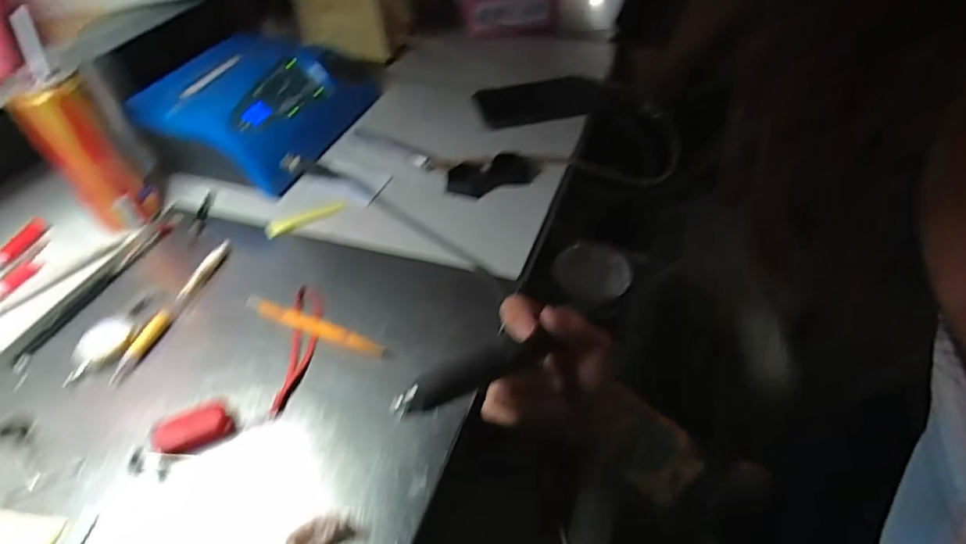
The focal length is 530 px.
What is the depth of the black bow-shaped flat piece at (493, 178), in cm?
54.7
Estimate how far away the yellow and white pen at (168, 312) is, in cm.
43.1
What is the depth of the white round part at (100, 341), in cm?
40.3
